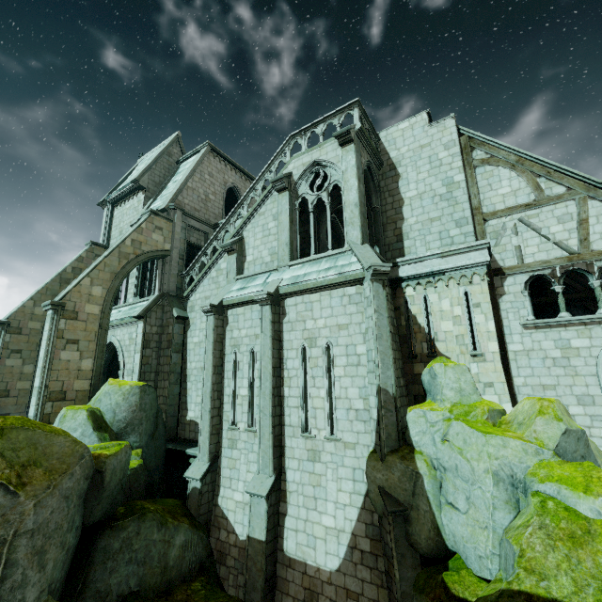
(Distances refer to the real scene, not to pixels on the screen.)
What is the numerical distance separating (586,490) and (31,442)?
1082cm

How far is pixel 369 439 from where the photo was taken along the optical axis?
8.89 m

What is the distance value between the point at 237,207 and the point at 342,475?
12.9 metres

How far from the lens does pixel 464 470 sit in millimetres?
6562

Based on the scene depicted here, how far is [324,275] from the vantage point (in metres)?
10.6

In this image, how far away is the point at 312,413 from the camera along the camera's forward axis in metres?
10.1

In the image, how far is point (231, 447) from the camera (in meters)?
11.7

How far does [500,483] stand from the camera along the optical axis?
5.86 meters

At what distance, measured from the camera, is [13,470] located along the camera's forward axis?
6.04 m

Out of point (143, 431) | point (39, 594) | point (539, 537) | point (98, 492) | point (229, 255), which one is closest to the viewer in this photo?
point (539, 537)

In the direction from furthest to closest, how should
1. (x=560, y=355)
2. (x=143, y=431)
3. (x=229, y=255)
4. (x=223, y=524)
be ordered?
1. (x=229, y=255)
2. (x=143, y=431)
3. (x=223, y=524)
4. (x=560, y=355)

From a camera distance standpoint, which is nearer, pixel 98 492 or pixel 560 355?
pixel 98 492

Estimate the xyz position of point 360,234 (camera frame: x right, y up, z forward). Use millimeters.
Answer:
(2183, 2423, 11000)

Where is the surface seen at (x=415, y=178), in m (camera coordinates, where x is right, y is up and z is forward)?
(5.10, 5.47, 13.42)

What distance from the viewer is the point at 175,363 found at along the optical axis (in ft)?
51.1

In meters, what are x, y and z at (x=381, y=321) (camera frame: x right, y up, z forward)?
(2.45, -0.62, 9.18)

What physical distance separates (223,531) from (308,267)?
33.2 feet

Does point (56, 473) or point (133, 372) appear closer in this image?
point (56, 473)

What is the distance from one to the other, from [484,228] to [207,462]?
14225mm

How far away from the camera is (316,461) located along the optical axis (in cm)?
969

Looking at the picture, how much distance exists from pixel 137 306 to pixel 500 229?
18500mm

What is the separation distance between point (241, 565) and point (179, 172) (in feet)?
74.3

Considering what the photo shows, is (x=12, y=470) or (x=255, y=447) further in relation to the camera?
(x=255, y=447)
